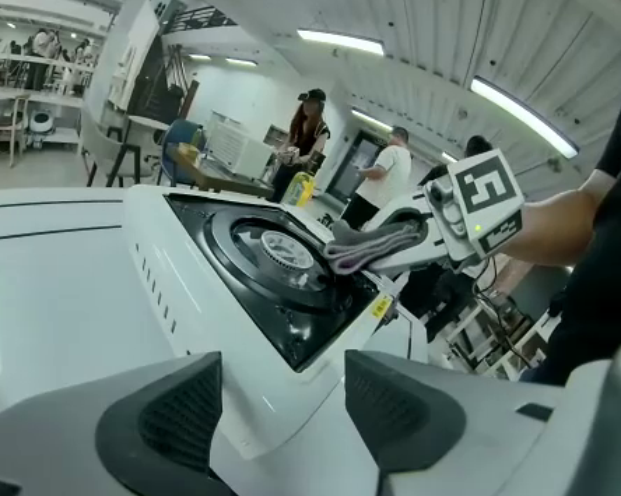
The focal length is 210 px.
<question>Find the distance between the spot at pixel (350, 98) and the camera. Answer in feet.</question>
<answer>Roughly 15 feet</answer>
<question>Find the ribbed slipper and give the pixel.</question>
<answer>I can't see the ribbed slipper here.</answer>
<question>Is the camera more than 0.5 feet away from the cloth? True or false?</question>
<answer>True</answer>
<question>Along the viewing direction, how far away is the spot at pixel (407, 98) (feet)?</question>
<answer>Roughly 11 feet</answer>
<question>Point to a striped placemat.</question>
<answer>No striped placemat in view, so I can't say.</answer>
